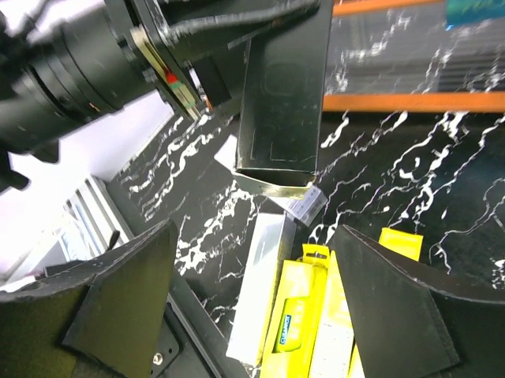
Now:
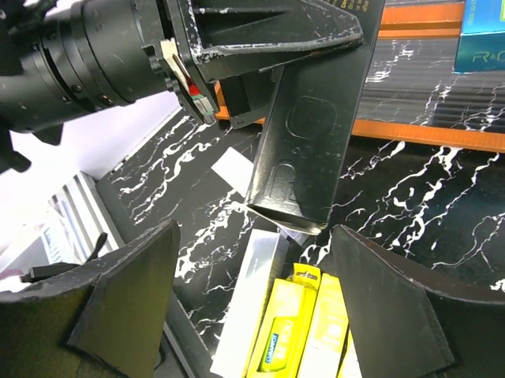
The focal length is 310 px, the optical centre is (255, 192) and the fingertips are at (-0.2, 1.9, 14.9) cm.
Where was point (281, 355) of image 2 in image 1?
[295, 335]
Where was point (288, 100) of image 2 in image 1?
[260, 68]
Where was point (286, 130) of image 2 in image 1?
[262, 93]
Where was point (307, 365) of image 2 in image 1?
[321, 343]
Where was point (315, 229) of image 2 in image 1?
[305, 182]
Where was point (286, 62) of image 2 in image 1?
[251, 34]
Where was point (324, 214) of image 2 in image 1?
[310, 163]
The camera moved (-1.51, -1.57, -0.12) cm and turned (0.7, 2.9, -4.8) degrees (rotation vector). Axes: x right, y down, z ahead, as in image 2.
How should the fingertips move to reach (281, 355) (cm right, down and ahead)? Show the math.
In image 1: (295, 335)
Lens distortion: small
Corrected for the turn = (295, 335) rotated by (-0.7, -2.9, 4.8) degrees = (267, 341)
Parallax in x = 267 - 281 = -14 px
Pixels from centre = 267 - 255 = 12 px
Depth = (focal length * move right - pixels from centre * move ahead) / parallax = (310 * (-1.51) - 12 * (-0.12)) / (-14) = (-468.1 - (-1.44)) / (-14) = -466.66 / (-14) = 33.3 cm
Right of the camera ≈ 2.8 cm
Down from the camera ≈ 17.7 cm
From the fingertips = (right, down, depth) - fingertips = (2.8, 17.7, 33.3) - (-0.2, 1.9, 14.9) = (3.0, 15.8, 18.4) cm
Is that point where the fingertips would close? no
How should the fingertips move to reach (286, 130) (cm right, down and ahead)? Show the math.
In image 1: (262, 93)
Lens distortion: small
Corrected for the turn = (262, 93) rotated by (-0.7, -2.9, 4.8) degrees = (254, 97)
Parallax in y = 97 - 130 = -33 px
Pixels from centre = 97 - 192 = -95 px
Depth = (focal length * move down - pixels from centre * move ahead) / parallax = (310 * (-1.57) - (-95) * (-0.12)) / (-33) = (-486.7 - 11.4) / (-33) = -498.1 / (-33) = 15.1 cm
Right of the camera = (x - centre x) * depth / focal length = (286 - 255) * 15.1 / 310 = 1.5 cm
Down from the camera = (y - centre y) * depth / focal length = (130 - 192) * 15.1 / 310 = -3.0 cm
From the fingertips = (right, down, depth) - fingertips = (1.5, -3.0, 15.1) - (-0.2, 1.9, 14.9) = (1.7, -4.9, 0.2) cm
Is that point where the fingertips would close? no
